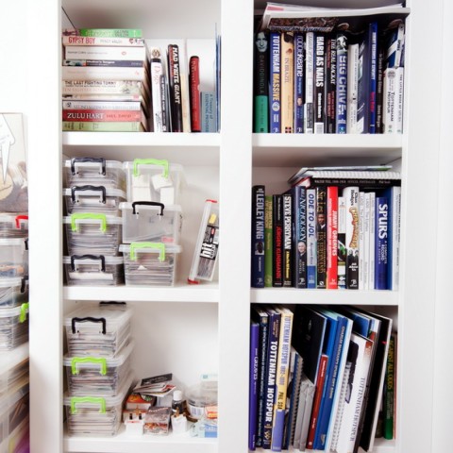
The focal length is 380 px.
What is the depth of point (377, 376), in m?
0.845
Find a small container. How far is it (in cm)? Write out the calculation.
Pixel: (97, 373)
Endpoints: (68, 380), (129, 365)
Apparent size = √((129 - 68)² + (380 - 365)²) = 63 px
Actual size ≈ 14.8 cm
Distance = focal length × actual size / apparent size = 380 × 14.8 / 63 = 89.3 cm
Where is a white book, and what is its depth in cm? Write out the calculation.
Pixel: (352, 88)
Endpoints: (351, 133), (353, 44)
Apparent size = √((353 - 351)² + (133 - 44)²) = 89 px
Actual size ≈ 20.4 cm
Distance = focal length × actual size / apparent size = 380 × 20.4 / 89 = 87.1 cm
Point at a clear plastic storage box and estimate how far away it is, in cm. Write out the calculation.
Pixel: (95, 412)
Endpoints: (66, 425), (132, 383)
Apparent size = √((132 - 66)² + (425 - 383)²) = 78 px
Actual size ≈ 18.2 cm
Distance = focal length × actual size / apparent size = 380 × 18.2 / 78 = 88.7 cm
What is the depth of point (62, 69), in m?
0.877
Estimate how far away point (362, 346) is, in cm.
82.6
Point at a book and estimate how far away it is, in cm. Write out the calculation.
Pixel: (262, 368)
Endpoints: (260, 308), (260, 445)
Apparent size = 445 - 308 = 137 px
Actual size ≈ 31.1 cm
Distance = focal length × actual size / apparent size = 380 × 31.1 / 137 = 86.3 cm
